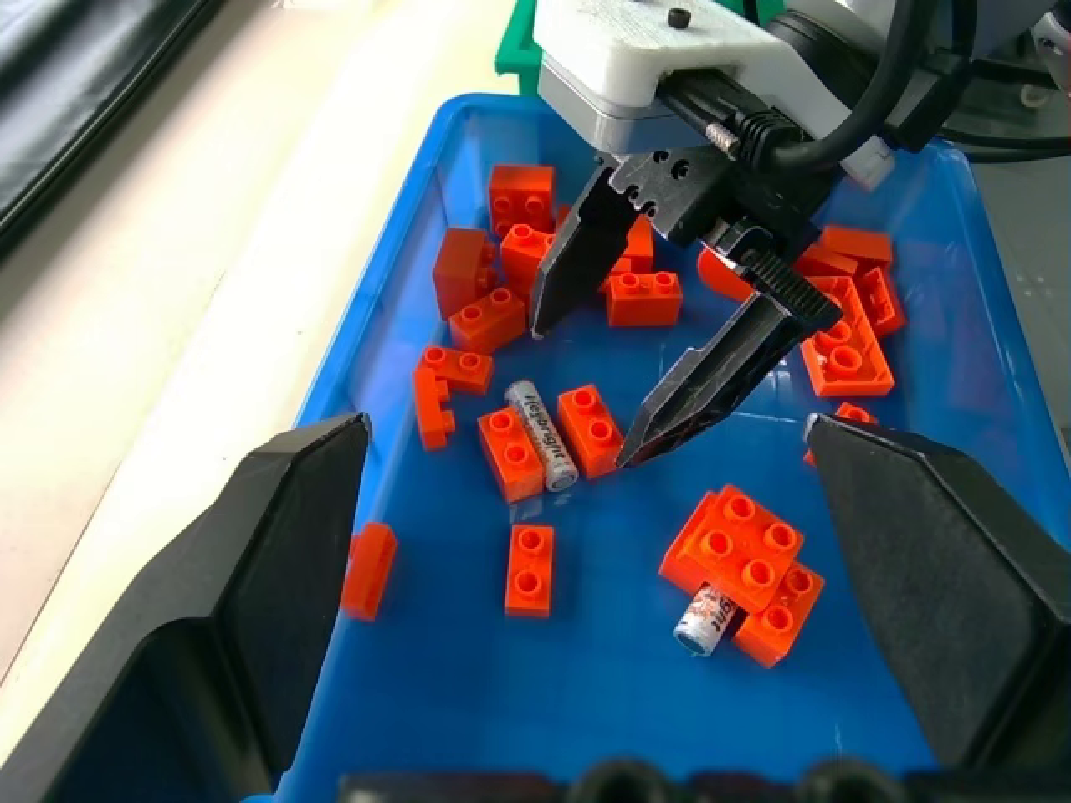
Prompt: Is a gripper opening of 0.74 cm wide enough to fit around the orange brick located at [593, 434]? True or false?
Response: false

Prompt: In this photo, would you say the orange brick located at [593, 434] is down or up from the larger orange block located at [529, 572]?
Response: up

Prompt: Considering the location of the battery located at [559, 469], what displacement along the camera's left/right, up/down and forward/back would the larger orange block located at [529, 572] need to reach it? A rough figure will do.
Response: 1 cm right / 3 cm up / 2 cm forward

Prompt: Quick check: is the larger orange block located at [529, 572] too wide for fingers that open to 4 cm? True or false?
Response: false

